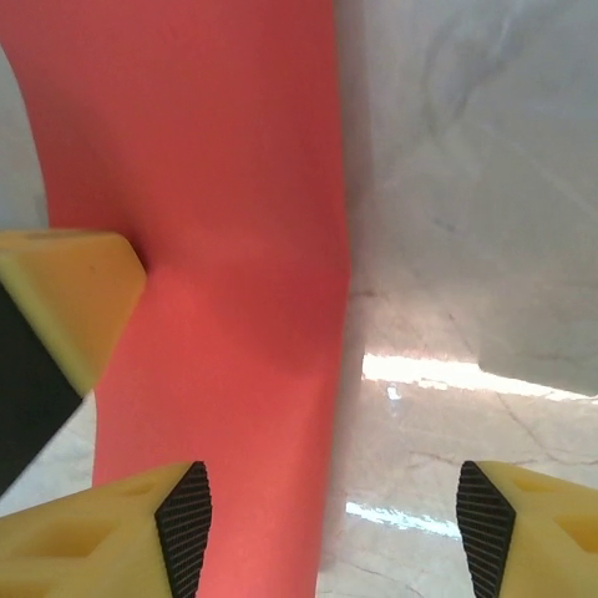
Right or left: which way to slide the gripper toward the red sheet at column 186, row 115?
Answer: left
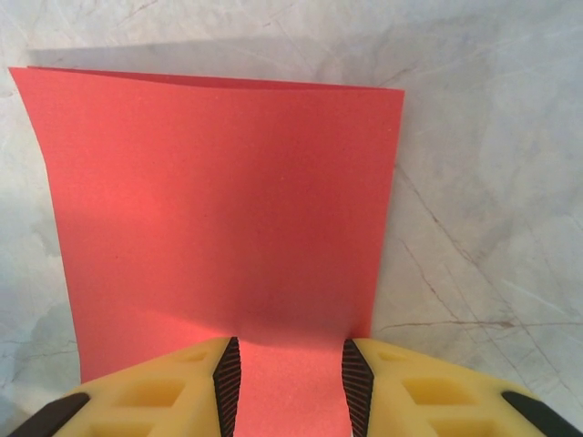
Right or left: which way to slide the gripper toward the red paper at column 219, row 204?
Answer: left
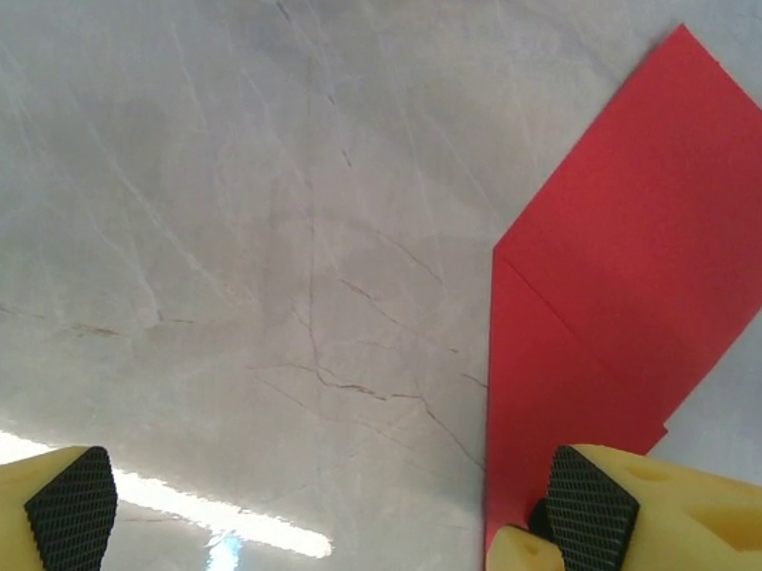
Right or left: which way to slide the gripper toward the red paper at column 648, row 249?
Answer: right
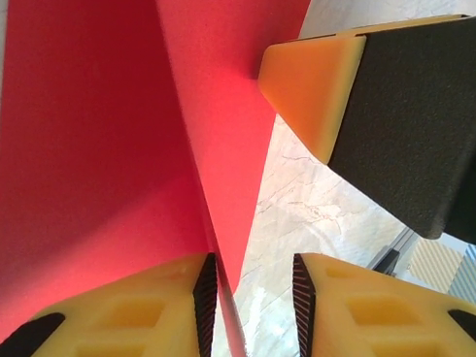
Right or left: which way to slide the gripper toward the red sheet at column 104, row 172?
Answer: left
